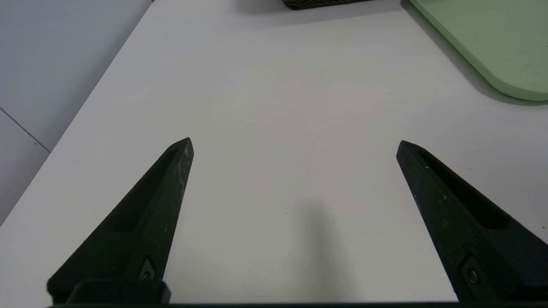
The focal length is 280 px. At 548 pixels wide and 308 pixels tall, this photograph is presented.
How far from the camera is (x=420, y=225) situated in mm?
177

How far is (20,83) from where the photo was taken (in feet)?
0.870

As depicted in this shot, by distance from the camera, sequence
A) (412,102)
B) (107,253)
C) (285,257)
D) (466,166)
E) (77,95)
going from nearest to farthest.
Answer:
(107,253) → (285,257) → (466,166) → (412,102) → (77,95)

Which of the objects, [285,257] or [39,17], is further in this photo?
[39,17]

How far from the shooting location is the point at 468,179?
0.194 metres

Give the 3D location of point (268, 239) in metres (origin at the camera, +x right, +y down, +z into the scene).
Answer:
(-0.003, 0.056, 0.184)

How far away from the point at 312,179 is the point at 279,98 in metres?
0.108

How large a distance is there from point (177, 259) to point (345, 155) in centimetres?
14.6

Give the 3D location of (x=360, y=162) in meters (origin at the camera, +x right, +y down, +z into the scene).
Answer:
(0.068, 0.005, 0.216)

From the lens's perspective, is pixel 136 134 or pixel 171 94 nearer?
pixel 136 134

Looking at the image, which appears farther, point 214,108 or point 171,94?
point 171,94

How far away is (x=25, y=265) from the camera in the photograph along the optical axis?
0.194m

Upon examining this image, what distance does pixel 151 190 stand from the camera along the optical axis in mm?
86

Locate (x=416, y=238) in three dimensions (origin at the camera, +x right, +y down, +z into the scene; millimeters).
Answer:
(89, 52, 171)

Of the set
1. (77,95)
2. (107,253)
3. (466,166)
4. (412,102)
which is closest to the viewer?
(107,253)

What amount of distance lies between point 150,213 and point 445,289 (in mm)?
160

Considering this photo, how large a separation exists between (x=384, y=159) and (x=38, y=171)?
32.8cm

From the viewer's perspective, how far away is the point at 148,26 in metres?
0.458

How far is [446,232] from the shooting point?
8.8 cm

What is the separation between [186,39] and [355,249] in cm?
37.3

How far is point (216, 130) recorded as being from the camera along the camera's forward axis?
263 millimetres

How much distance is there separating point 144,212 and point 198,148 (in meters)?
0.176

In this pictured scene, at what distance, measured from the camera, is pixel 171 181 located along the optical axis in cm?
9.4
